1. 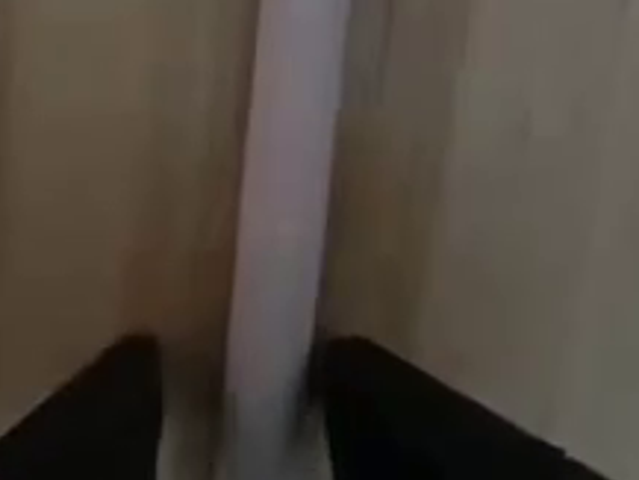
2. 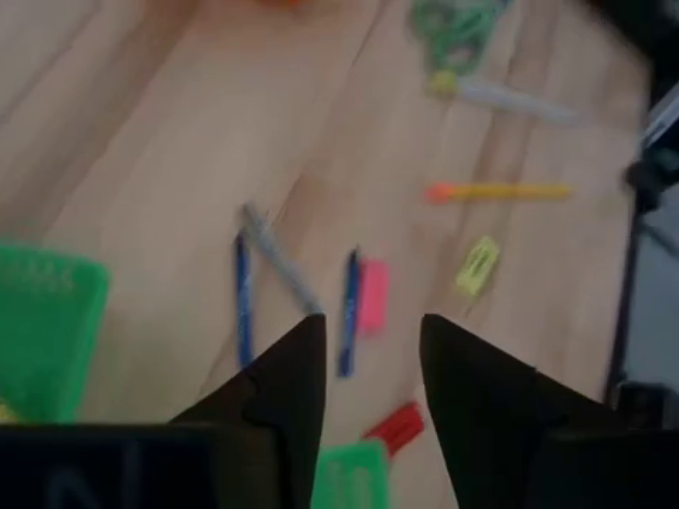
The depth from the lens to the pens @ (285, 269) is 30.0 cm.
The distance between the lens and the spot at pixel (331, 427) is 29.5 cm.
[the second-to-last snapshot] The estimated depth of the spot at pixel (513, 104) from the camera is 8.9 cm.
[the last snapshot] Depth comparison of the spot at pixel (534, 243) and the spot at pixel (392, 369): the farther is the spot at pixel (534, 243).
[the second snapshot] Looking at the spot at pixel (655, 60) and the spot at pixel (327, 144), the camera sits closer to the spot at pixel (327, 144).
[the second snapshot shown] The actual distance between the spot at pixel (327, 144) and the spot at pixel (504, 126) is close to 18.7 cm.
